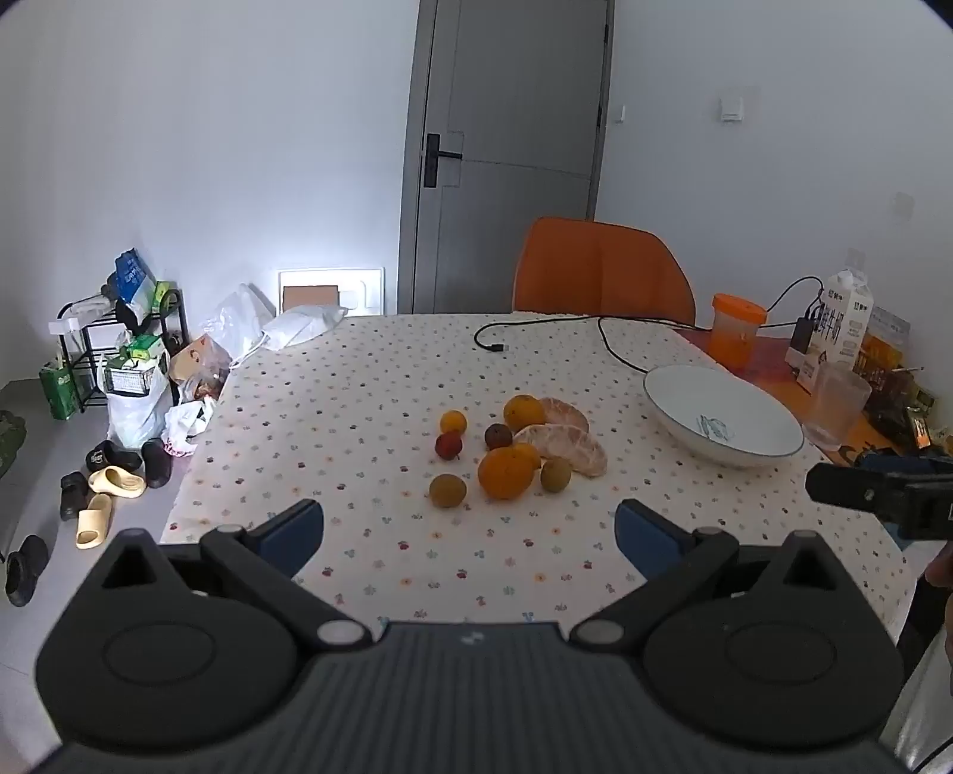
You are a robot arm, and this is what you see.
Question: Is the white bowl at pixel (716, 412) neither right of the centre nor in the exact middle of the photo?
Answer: no

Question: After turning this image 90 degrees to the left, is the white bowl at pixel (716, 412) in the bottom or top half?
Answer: top

